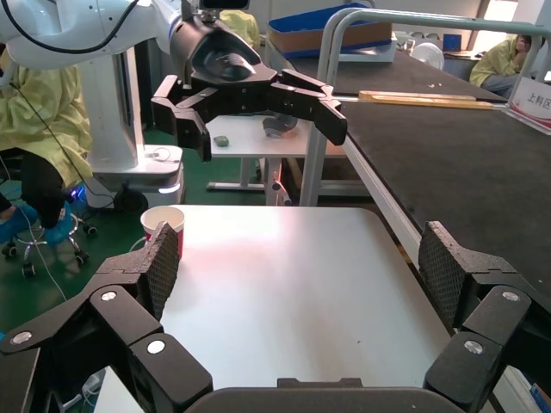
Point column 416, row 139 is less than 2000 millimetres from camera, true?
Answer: Yes
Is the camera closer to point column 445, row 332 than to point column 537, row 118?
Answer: Yes
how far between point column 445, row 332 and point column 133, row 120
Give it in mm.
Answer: ~1854 millimetres
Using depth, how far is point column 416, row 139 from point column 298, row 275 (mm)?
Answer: ~400 millimetres
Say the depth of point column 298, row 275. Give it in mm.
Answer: ~770 millimetres
